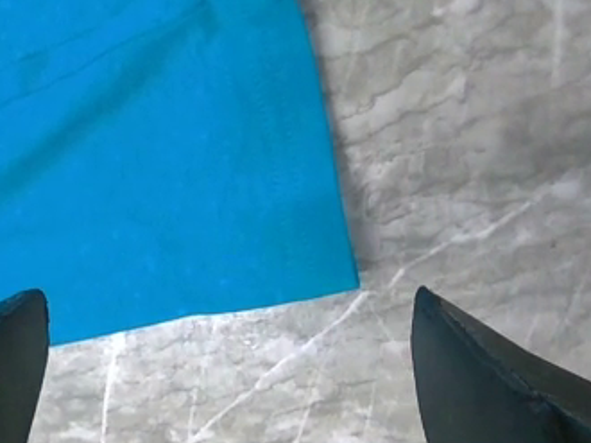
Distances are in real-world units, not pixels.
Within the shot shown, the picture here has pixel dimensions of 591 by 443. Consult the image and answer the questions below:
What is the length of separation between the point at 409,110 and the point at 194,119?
0.070 metres

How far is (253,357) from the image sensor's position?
0.256 metres

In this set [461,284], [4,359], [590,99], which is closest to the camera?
[4,359]

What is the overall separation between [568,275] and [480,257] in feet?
0.092

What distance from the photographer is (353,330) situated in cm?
24.8

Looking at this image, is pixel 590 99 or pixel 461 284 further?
pixel 461 284

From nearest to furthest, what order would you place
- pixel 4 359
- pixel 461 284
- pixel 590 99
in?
pixel 4 359 → pixel 590 99 → pixel 461 284

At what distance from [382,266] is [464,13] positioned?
0.085m

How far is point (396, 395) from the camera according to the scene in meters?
0.252

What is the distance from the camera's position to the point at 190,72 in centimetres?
23.1

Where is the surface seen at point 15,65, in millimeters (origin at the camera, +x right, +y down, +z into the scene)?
(-97, -54, 238)

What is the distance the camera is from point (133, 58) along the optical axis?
0.232 metres

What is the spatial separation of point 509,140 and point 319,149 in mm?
59

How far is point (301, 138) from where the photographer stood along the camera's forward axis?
0.761 ft

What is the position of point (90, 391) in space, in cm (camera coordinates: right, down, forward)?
(-8.0, 6.6, 27.0)

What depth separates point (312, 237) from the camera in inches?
9.40

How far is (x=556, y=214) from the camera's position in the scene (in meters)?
0.228

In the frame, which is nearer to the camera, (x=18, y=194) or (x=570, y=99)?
(x=570, y=99)

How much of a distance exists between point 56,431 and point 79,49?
0.151 metres

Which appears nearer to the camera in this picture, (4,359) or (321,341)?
(4,359)

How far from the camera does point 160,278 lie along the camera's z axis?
0.251m

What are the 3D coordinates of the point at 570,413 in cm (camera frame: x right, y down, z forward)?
(3.2, 2.2, 8.4)

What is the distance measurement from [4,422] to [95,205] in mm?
136
